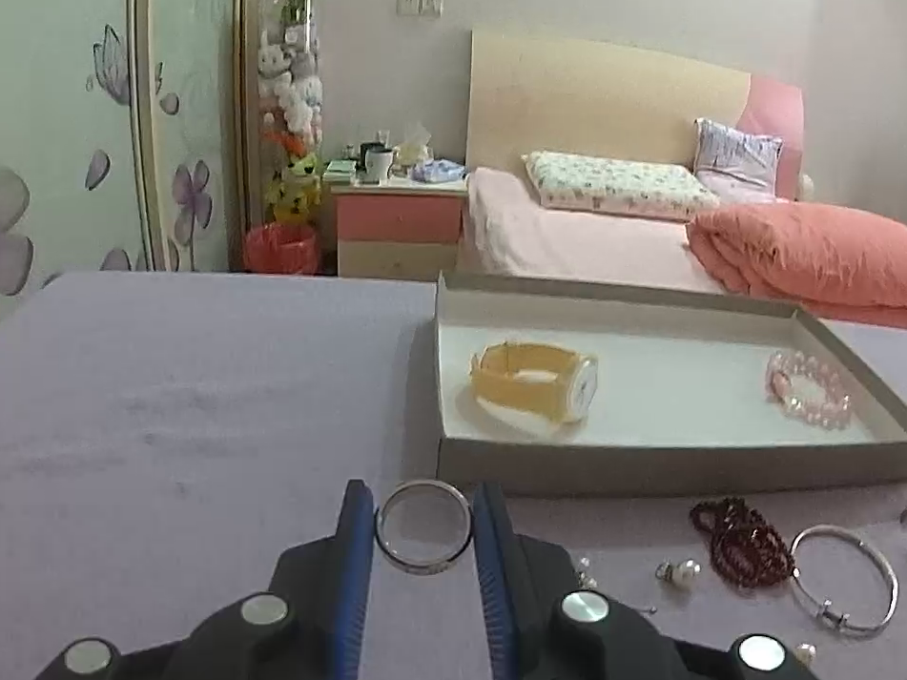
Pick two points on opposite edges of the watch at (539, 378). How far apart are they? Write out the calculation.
True span ≈ 7.5 cm
Edge pixels: (473, 357), (593, 396)
Span in the image = √((593 - 473)² + (396 - 357)²) = 126 px
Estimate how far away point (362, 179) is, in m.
1.964
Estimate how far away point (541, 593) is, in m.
0.081
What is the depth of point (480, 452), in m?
0.267
